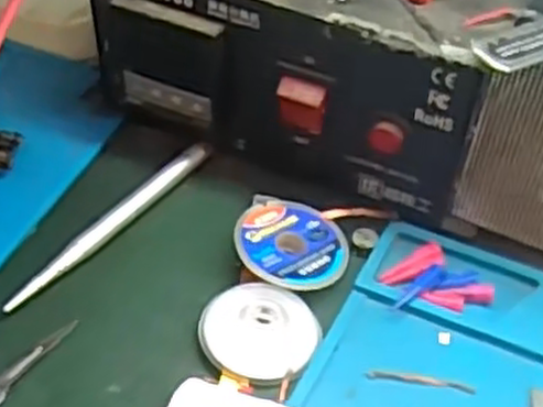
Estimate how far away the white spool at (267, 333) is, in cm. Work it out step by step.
Edges: (197, 333), (322, 333)
Physical size ≈ 4.6 cm
Size in pixels = 322 - 197 = 125 px
Focal length ≈ 850 px
Depth = focal length * physical size / size in pixels = 850 * 4.6 / 125 = 31.3 cm
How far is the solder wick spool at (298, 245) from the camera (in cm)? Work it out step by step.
Edges: (234, 245), (349, 245)
Physical size ≈ 4.6 cm
Size in pixels = 349 - 234 = 115 px
Depth = focal length * physical size / size in pixels = 850 * 4.6 / 115 = 34.0 cm
